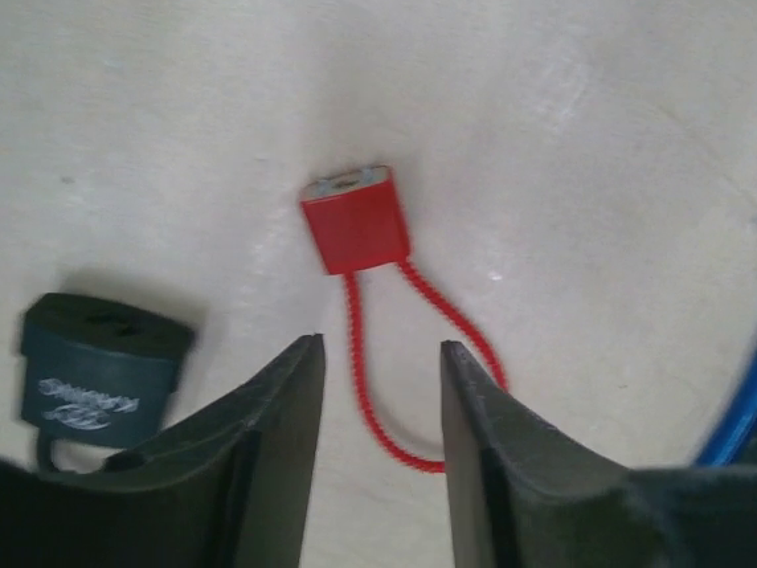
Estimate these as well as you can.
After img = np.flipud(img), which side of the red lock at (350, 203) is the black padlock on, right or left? left
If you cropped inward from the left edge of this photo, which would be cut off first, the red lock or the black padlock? the black padlock
